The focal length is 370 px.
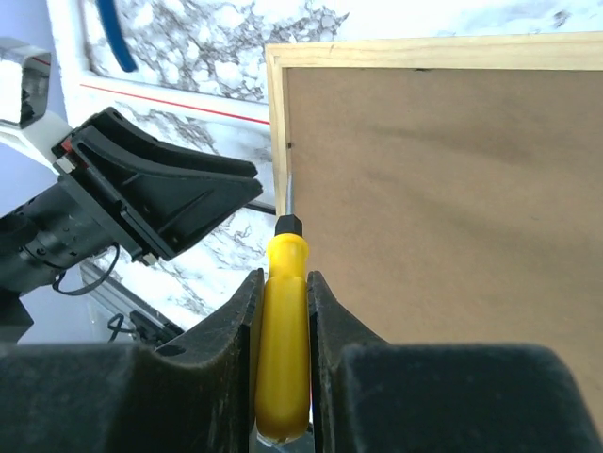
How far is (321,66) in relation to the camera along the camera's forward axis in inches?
9.67

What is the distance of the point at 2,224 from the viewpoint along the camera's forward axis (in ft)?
0.826

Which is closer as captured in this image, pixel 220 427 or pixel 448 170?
pixel 220 427

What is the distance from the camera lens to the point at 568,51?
0.165m

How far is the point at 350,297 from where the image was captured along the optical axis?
31.3 cm

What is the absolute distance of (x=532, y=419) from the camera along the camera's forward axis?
0.100ft

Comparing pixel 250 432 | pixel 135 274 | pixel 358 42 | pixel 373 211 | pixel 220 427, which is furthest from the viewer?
pixel 135 274

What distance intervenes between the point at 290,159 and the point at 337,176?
0.143ft

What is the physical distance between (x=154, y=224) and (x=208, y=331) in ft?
0.622

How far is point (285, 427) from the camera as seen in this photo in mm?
98

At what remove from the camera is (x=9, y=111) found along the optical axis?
21.1cm

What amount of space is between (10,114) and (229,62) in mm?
193

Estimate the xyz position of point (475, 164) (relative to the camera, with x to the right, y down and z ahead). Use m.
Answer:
(0.098, -0.037, 0.211)

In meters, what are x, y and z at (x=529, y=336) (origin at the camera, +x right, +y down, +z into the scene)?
(0.141, 0.067, 0.229)

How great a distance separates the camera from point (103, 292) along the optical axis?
2.320ft

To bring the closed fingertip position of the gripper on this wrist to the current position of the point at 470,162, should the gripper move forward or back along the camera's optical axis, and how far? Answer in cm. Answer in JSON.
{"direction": "forward", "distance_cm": 6.4}

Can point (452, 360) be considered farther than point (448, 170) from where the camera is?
No

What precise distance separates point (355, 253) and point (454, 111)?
0.128 metres

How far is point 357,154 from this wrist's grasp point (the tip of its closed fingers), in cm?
13.6

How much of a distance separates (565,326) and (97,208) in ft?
0.973

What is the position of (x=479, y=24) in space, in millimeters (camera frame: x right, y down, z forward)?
(105, -124, 220)

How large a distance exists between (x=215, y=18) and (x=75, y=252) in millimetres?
244

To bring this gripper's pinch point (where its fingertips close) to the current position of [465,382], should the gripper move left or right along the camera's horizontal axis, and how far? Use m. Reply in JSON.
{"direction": "right", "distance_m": 0.020}

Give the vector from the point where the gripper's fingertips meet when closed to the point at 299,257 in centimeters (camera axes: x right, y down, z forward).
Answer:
(0.4, -0.8, 0.4)

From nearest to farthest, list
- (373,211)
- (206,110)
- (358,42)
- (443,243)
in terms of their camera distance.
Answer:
(358,42) → (443,243) → (373,211) → (206,110)

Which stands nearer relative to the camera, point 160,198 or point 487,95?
point 487,95

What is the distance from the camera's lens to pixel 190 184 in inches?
10.08
